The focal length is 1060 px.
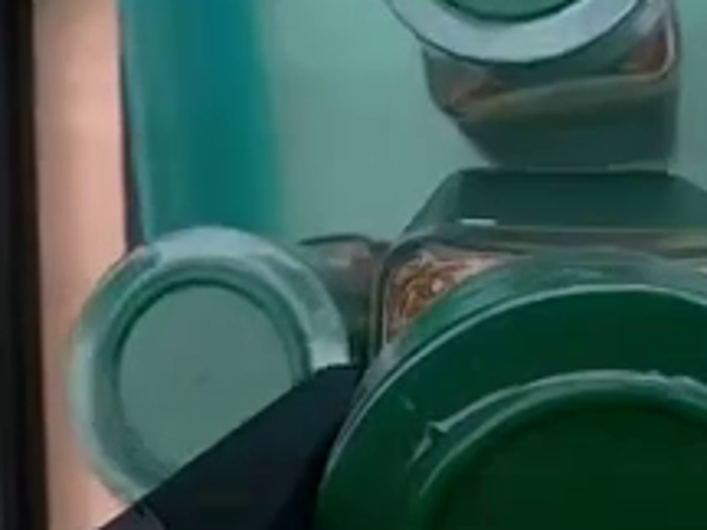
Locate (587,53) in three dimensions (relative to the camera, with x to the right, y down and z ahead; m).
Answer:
(0.033, -0.029, 0.144)

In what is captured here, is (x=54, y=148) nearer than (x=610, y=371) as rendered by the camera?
No

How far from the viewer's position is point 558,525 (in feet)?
0.246

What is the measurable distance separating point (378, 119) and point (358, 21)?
0.025m

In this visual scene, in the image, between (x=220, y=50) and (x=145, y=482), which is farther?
(x=220, y=50)

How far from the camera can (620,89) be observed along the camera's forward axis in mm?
162

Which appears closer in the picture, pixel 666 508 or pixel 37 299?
pixel 666 508

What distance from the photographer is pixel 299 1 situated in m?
0.265

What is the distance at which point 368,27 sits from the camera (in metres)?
0.260

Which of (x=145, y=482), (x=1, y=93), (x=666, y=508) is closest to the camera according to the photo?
(x=666, y=508)

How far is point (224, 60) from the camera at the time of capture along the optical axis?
252 millimetres

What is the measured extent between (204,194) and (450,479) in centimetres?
16.7

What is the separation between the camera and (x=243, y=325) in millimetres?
152

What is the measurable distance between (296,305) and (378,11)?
12.9cm

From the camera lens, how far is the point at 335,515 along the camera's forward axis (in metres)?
0.080

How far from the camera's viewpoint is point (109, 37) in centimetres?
28.5

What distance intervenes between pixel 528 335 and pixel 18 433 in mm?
218

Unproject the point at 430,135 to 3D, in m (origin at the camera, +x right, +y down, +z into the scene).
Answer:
(0.019, -0.031, 0.255)

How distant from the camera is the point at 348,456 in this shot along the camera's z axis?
79 mm

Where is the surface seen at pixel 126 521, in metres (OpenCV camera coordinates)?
(-0.015, 0.017, 0.073)

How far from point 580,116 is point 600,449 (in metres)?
0.104

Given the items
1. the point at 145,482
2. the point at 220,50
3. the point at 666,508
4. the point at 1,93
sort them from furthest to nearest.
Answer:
1. the point at 1,93
2. the point at 220,50
3. the point at 145,482
4. the point at 666,508

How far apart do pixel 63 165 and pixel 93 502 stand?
0.087 meters
